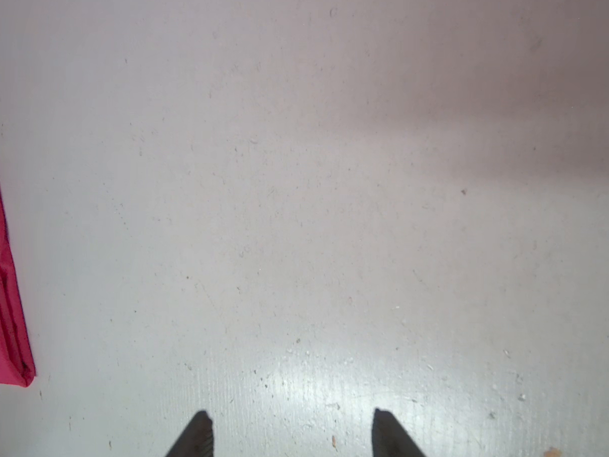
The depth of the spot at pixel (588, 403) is fifteen centimetres.
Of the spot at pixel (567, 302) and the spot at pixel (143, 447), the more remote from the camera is the spot at pixel (143, 447).
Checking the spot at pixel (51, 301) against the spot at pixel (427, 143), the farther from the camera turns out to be the spot at pixel (51, 301).
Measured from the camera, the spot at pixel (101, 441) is thirty-two centimetres away.
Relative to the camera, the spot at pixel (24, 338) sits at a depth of thirty-seven centimetres.
